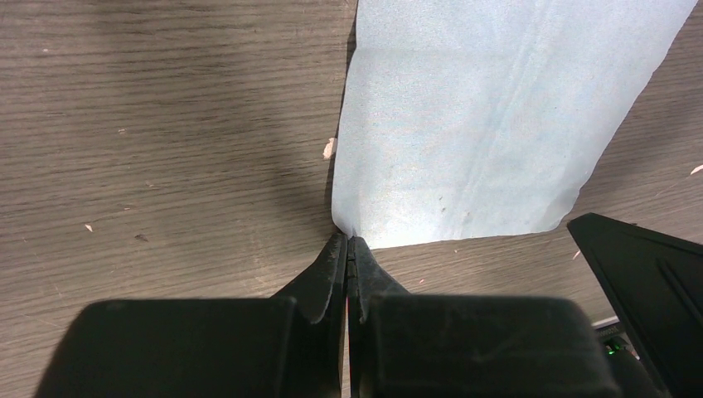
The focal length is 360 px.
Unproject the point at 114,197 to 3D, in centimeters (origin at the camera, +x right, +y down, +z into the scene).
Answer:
(-7.3, -0.1, 11.0)

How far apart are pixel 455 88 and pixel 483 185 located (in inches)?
2.06

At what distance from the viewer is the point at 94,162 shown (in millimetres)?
102

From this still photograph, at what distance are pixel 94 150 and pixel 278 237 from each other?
2.60 inches

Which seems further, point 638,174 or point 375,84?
point 638,174

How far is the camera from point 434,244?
173 millimetres

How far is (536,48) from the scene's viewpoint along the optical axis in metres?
0.126

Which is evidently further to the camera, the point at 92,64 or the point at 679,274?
the point at 679,274

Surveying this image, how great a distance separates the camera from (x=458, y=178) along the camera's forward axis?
0.499 ft

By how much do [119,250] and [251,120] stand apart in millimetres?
65

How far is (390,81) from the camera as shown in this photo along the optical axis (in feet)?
0.381

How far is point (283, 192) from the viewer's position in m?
0.128

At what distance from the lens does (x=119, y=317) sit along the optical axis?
0.033 m

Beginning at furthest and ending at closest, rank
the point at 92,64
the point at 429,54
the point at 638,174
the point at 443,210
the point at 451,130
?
the point at 638,174 > the point at 443,210 > the point at 451,130 > the point at 429,54 > the point at 92,64

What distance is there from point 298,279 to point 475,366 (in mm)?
71

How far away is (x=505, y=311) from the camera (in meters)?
0.033

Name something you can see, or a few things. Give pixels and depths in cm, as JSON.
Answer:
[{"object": "cloth", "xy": [472, 116], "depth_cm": 13.5}]

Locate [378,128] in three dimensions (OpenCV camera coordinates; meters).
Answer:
(0.009, -0.025, 0.125)
